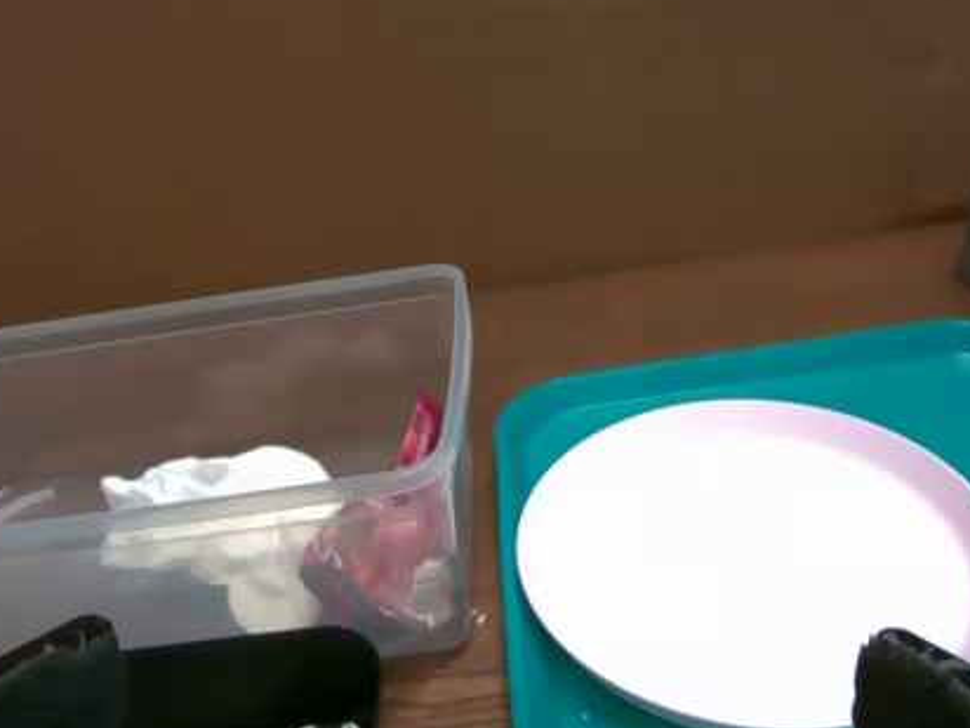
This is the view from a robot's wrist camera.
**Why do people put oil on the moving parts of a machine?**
Oil reduces friction, so the parts move smoothly and wear out more slowly.

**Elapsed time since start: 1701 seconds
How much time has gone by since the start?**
1701 seconds

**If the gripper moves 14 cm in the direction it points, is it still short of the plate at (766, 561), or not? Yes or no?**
Yes

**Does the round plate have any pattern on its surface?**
No, it looks plain, with no visible pattern.

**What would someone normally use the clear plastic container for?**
It is normally used for storing or holding things.

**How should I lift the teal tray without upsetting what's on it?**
Keep it level, holding both sides.

